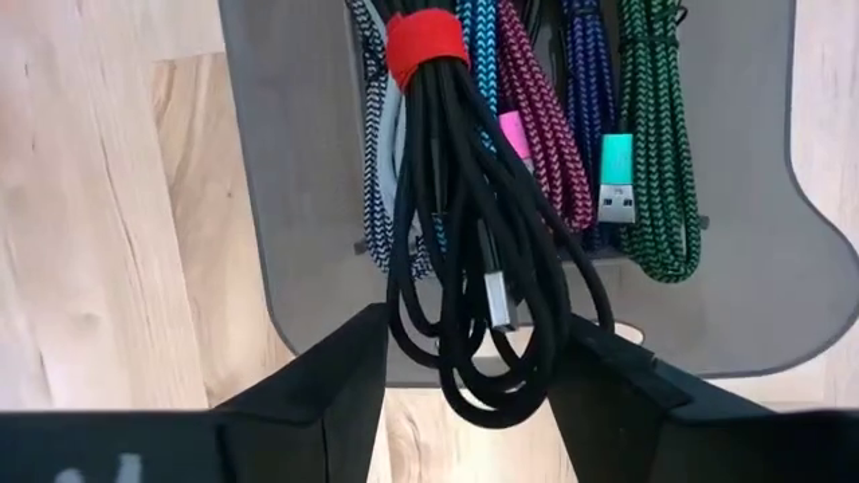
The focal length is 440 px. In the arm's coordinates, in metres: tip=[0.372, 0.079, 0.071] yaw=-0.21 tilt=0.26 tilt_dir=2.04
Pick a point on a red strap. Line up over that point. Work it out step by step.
Red strap: pixel (427, 47)
Spot straight below the gripper: (467, 319)
Gap right in the picture ≈ -0.011 m
Gap up in the picture ≈ 0.065 m
Picture right, in the arm's axes = (cos(yaw), sin(yaw)) = (cos(-0.21), sin(-0.21)) = (0.978, -0.208)
Picture up, in the arm's axes = (-sin(yaw), cos(yaw)) = (0.208, 0.978)
Move = gap right × picture right + gap up × picture up = -0.011 × (0.978, -0.208) + 0.065 × (0.208, 0.978) = (0.003, 0.066) m
Goal = tip + move = (0.372, 0.079) + (0.003, 0.066) = (0.375, 0.145) m
Distance to move = √(0.003² + 0.066²) = 0.066 m
Lined up to begin with (within 0.02 m)? 0.066 ≥ 0.02, so no
